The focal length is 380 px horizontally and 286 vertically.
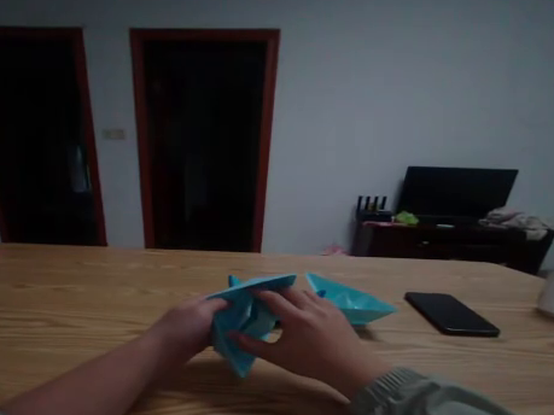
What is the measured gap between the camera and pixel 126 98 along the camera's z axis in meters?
2.561

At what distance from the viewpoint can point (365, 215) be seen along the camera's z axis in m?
2.612

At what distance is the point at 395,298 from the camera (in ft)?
2.060

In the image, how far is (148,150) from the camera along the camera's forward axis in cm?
267.8

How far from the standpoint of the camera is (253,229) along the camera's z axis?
9.042 ft

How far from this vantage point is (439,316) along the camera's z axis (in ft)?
1.837

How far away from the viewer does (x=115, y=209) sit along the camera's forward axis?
2608 mm

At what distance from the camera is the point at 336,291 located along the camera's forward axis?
55.5 cm

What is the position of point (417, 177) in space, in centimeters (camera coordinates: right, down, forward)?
(85.7, -21.0, 260.6)

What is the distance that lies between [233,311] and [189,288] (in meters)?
0.298

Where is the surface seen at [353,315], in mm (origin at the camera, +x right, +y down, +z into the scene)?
(111, 202, 519)

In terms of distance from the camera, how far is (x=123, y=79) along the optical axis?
2.518 metres

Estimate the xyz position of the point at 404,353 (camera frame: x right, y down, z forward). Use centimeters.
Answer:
(16.1, 23.6, 44.2)
